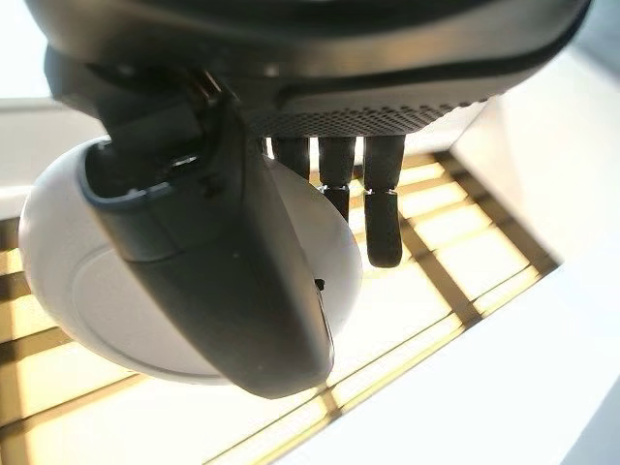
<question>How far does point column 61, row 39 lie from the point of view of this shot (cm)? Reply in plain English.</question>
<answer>The camera's distance to point column 61, row 39 comes out to 4.5 cm.</answer>
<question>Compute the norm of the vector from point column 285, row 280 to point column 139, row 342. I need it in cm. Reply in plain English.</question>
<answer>The real-world distance between point column 285, row 280 and point column 139, row 342 is approximately 10.8 cm.</answer>
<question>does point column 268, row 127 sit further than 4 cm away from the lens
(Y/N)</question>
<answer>Y</answer>
